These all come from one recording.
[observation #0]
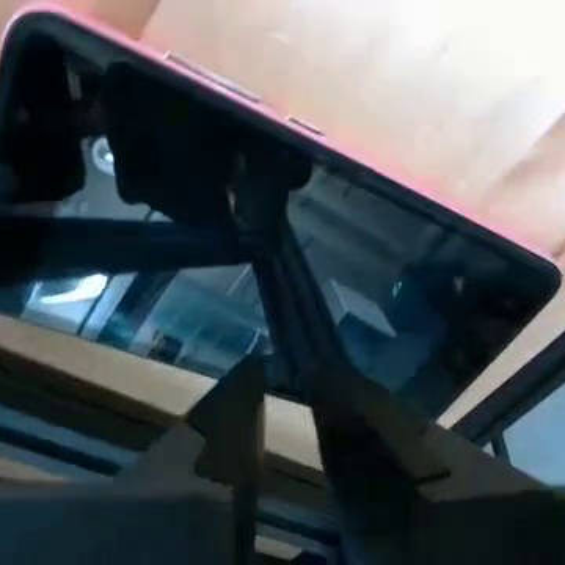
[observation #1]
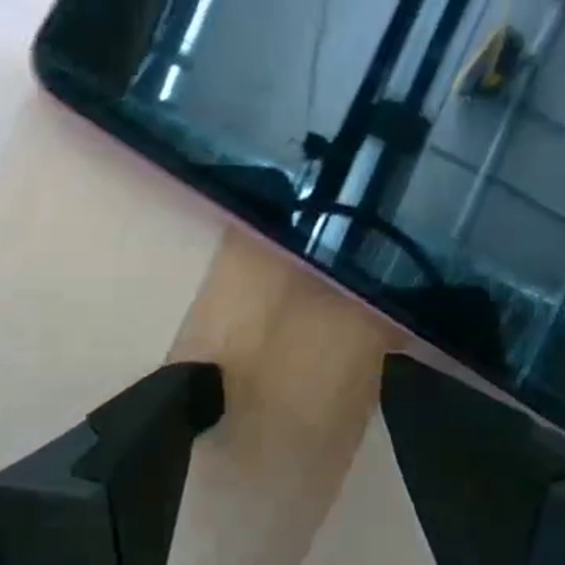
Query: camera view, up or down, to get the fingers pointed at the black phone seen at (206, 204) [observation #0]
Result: up
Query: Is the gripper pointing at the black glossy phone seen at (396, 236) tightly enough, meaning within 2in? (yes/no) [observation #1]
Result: yes
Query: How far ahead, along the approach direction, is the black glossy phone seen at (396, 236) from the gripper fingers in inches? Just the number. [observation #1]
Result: 0.4
